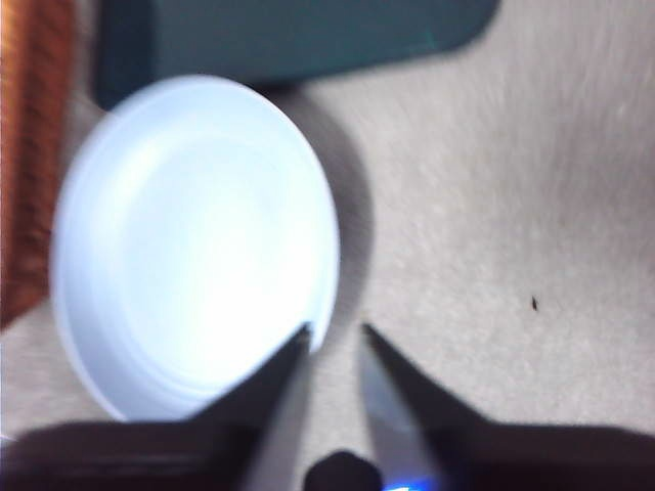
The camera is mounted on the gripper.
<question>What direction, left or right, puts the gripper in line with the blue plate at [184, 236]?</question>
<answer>Left, that's it.</answer>
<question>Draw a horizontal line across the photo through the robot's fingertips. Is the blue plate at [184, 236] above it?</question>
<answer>Yes.</answer>
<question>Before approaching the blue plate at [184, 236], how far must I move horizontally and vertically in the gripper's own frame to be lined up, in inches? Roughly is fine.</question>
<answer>Go 4 in to the left and 1 in down.</answer>
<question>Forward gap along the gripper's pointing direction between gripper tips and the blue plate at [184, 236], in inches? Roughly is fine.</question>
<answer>About 6 in along the axis.</answer>
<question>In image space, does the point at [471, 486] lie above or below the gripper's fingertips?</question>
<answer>The point at [471, 486] appears below the gripper's fingertips in the photo.</answer>
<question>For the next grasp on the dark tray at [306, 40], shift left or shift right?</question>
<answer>Should be left.</answer>
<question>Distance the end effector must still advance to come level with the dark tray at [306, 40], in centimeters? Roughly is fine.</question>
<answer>17 cm or so.</answer>
